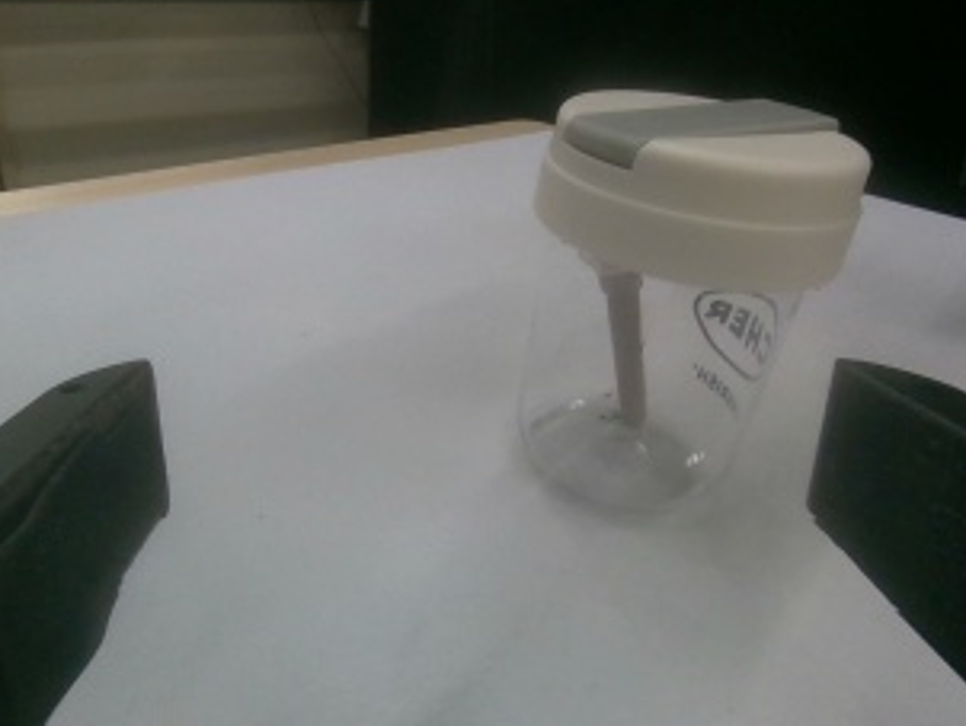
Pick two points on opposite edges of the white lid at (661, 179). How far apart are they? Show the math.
Actual span ≈ 7.4 cm
Opposite edges: (547, 156), (855, 218)
Apparent span = √((855 − 547)² + (218 − 156)²) = 314 px
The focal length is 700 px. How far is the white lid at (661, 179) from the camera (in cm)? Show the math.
Distance = focal length × actual span ÷ apparent span = 700 × 7.4 ÷ 314 = 16.5 cm
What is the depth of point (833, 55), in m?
0.819
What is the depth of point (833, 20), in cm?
80.9
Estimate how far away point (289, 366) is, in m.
0.276
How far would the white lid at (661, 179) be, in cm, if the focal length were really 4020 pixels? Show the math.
Distance = focal length × actual span ÷ apparent span = 4020 × 7.4 ÷ 314 = 94.7 cm
